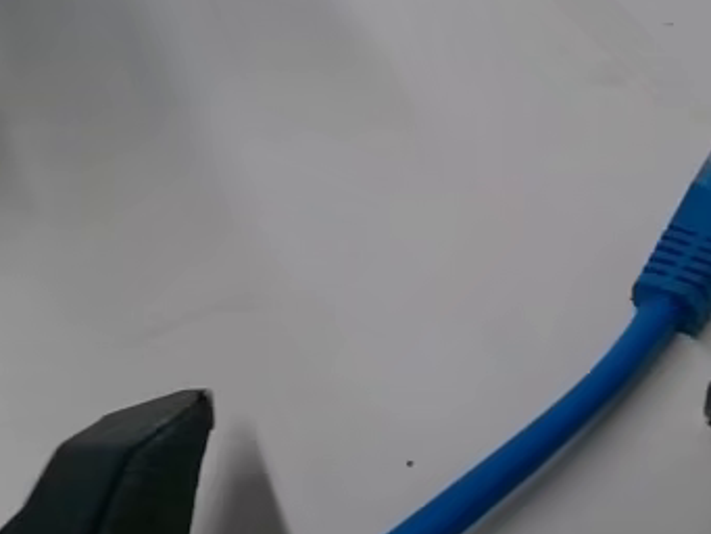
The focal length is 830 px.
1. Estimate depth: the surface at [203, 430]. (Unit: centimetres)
Close to 9.1 centimetres.
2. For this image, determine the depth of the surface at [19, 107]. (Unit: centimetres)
17.0 centimetres, roughly.
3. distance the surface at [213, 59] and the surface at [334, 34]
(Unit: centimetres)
Estimated: 2.5 centimetres.
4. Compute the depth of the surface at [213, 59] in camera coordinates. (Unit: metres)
The depth is 0.172 metres.
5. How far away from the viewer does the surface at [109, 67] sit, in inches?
Somewhere near 6.9 inches.
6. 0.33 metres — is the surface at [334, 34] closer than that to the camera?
yep
